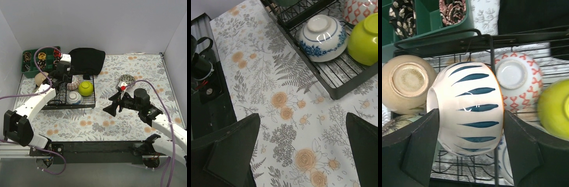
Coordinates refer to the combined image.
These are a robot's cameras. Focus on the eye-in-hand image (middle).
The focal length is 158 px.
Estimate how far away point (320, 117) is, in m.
0.328
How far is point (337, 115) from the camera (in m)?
0.320
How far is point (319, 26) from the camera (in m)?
0.325
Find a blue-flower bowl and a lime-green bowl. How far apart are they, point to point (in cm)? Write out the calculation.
Blue-flower bowl: at (321, 36), depth ≈ 32.2 cm
Lime-green bowl: at (376, 36), depth ≈ 28.4 cm
Difference in the image plane ≈ 9.6 cm
Depth difference = 32.2 - 28.4 = 3.8 cm
Distance = sqrt(difference in the image plane^2 + depth difference^2) = sqrt(9.6^2 + 3.8^2) = 10.3 cm
